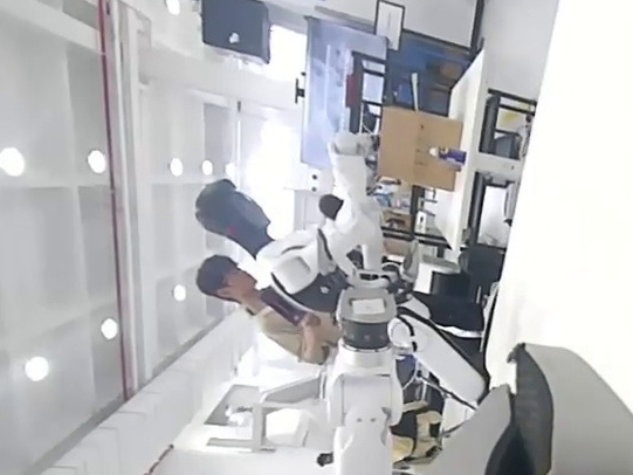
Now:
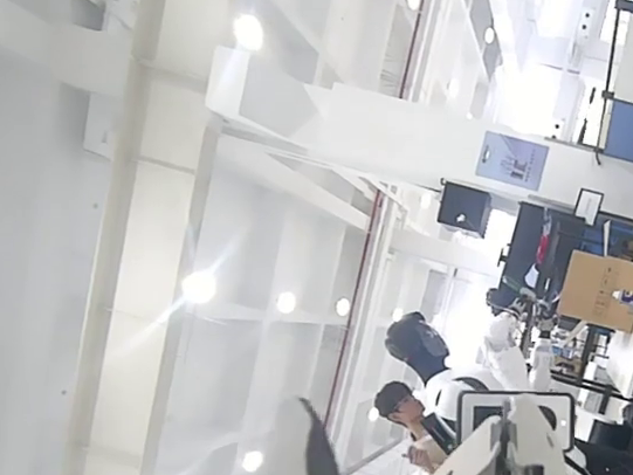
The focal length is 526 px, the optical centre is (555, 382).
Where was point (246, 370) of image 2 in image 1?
out of view
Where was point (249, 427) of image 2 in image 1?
[16, 328]
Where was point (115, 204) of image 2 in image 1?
out of view
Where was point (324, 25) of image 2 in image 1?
out of view
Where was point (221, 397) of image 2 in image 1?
out of view
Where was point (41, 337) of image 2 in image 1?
out of view
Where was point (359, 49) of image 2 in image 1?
out of view
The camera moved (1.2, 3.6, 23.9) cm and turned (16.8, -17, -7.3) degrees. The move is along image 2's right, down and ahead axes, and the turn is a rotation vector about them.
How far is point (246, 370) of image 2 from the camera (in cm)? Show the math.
Same point in image 1: out of view, so can't triangulate
Estimated depth ≈ 402.8 cm
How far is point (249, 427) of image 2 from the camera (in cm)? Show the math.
Same point in image 1: (16, 328)
Lens distortion: small
Corrected for the turn = (16, 328) rotated by (-16.8, 17, 7.3) degrees = (267, 433)
Shift in x = 267 - 249 = 18 px
Pixels from centre = 267 - 555 = -288 px
Depth = (focal length · move right - pixels from centre · move ahead) / shift = (526 · 1.2 - (-288) · 23.9) / 18 = (631.2 - (-6883.2)) / 18 = 7514.4 / 18 = 417.5 cm
